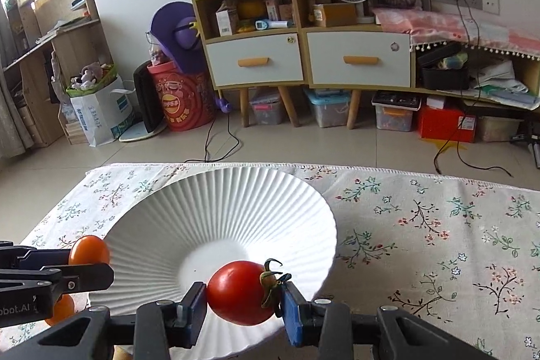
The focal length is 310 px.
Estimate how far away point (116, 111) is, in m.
1.463
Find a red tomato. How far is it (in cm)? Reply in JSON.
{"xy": [235, 291], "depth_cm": 13.6}
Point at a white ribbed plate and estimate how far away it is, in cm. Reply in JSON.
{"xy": [209, 219], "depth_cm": 29.9}
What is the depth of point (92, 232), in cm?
35.6
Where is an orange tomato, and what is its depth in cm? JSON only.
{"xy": [91, 249], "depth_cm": 19.0}
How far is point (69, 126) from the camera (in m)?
1.593
